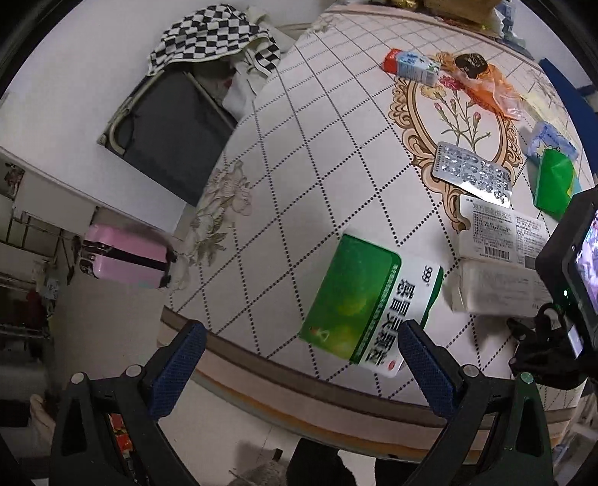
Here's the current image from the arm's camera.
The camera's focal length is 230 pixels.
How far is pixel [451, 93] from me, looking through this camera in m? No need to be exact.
0.24m
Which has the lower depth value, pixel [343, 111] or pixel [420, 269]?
Pixel [420, 269]
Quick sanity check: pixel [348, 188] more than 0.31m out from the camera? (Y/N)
N
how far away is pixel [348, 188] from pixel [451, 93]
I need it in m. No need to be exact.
0.24m
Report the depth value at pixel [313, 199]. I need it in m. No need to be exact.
0.24m
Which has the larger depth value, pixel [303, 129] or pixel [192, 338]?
Pixel [303, 129]
